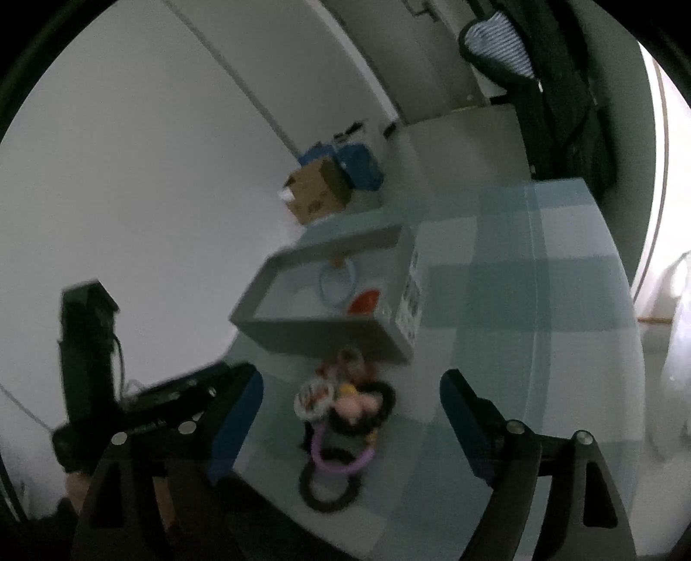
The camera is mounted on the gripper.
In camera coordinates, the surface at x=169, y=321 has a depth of 84 cm.
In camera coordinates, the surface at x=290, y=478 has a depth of 17 cm.
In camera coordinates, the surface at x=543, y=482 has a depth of 9 cm.
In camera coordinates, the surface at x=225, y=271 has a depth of 103 cm.
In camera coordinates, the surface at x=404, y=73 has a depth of 168 cm.
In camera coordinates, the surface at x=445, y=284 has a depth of 22 cm.
